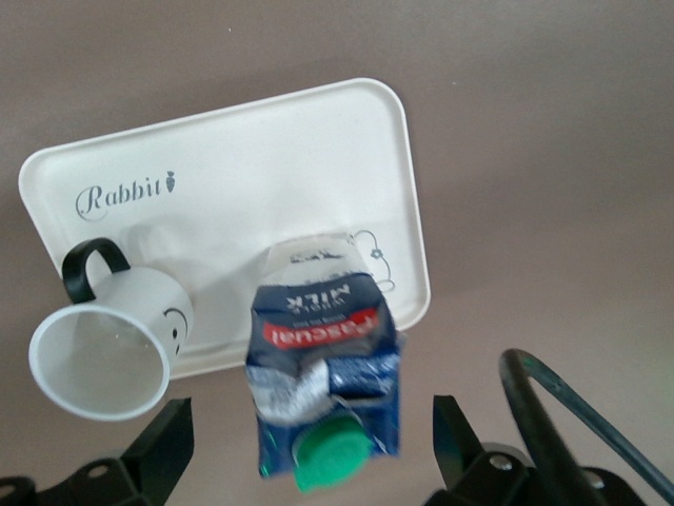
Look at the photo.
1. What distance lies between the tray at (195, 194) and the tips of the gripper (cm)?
22.8
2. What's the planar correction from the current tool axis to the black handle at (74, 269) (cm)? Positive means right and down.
-17.2, -3.6
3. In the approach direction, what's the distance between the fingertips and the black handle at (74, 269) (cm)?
12.2
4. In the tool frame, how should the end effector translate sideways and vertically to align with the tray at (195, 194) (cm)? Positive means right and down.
-10.5, -8.9
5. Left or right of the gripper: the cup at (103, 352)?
left
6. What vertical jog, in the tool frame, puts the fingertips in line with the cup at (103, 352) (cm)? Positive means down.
4.2
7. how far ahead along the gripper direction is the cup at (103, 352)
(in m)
0.173
